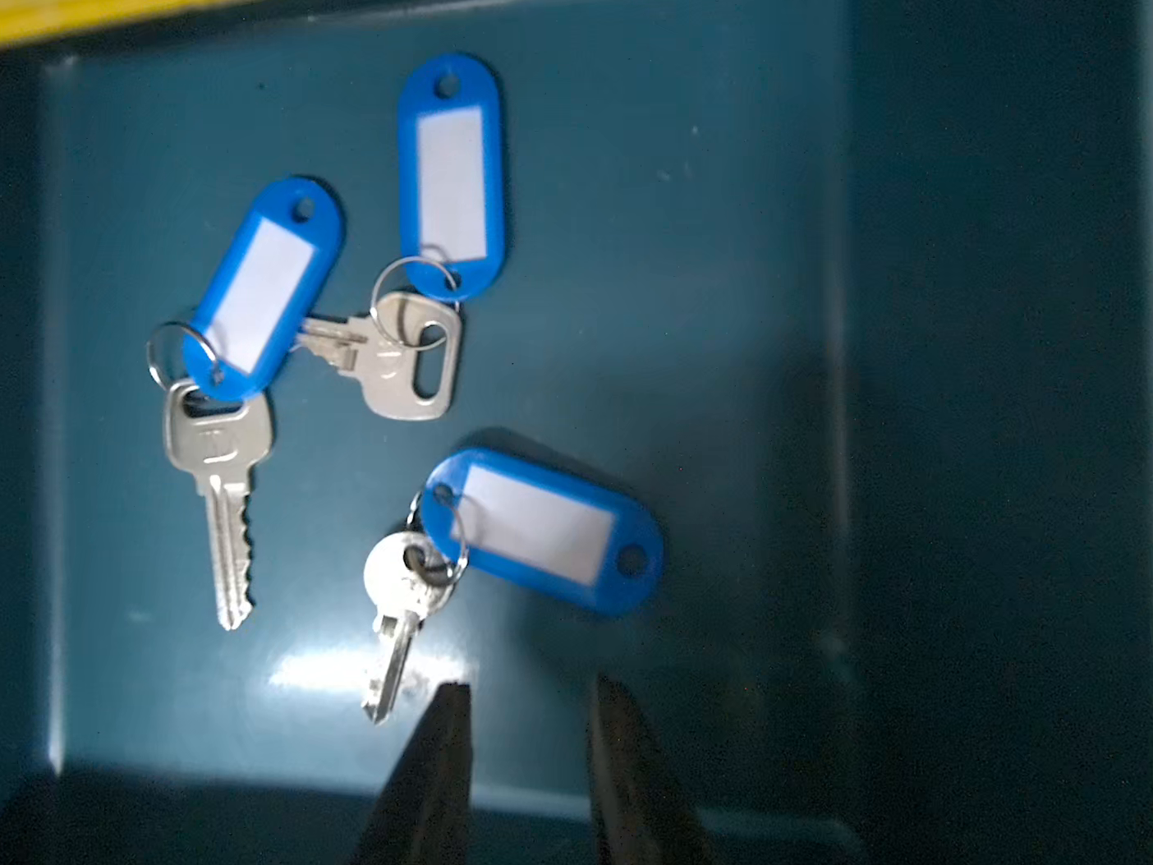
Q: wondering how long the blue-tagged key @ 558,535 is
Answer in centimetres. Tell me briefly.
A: A ruler laid along the blue-tagged key @ 558,535 would read about 5.1 centimetres.
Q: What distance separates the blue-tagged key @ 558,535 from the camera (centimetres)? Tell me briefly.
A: Along the camera's viewing axis, the blue-tagged key @ 558,535 is 11.4 centimetres out.
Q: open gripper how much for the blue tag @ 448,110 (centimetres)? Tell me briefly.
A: The blue tag @ 448,110 has a width of 2.3 centimetres.
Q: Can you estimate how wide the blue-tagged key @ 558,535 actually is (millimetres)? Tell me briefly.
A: Width-wise, the blue-tagged key @ 558,535 comes in at 23 millimetres.
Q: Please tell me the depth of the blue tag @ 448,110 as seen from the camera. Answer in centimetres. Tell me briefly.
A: The range from the camera to the blue tag @ 448,110 is 11.8 centimetres.
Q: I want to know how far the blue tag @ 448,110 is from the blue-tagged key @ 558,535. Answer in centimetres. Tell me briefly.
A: The Euclidean distance from the blue tag @ 448,110 to the blue-tagged key @ 558,535 measures 8.7 centimetres.
